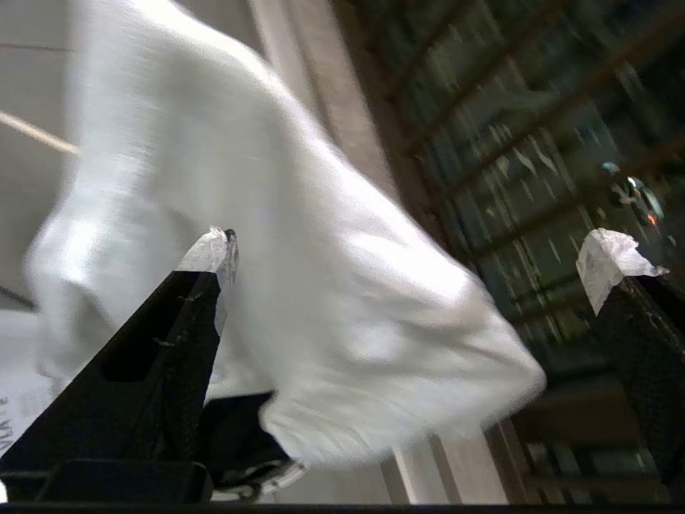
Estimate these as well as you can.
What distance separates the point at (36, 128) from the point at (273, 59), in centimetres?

Close to 55.9 centimetres.

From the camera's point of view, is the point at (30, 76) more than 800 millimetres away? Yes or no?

Yes.

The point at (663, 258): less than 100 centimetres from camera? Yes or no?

Yes.

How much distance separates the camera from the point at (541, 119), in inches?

Roughly 25.3 inches.

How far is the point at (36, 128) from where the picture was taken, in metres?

The depth is 0.998 metres.

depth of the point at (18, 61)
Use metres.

Estimated at 1.040 metres.

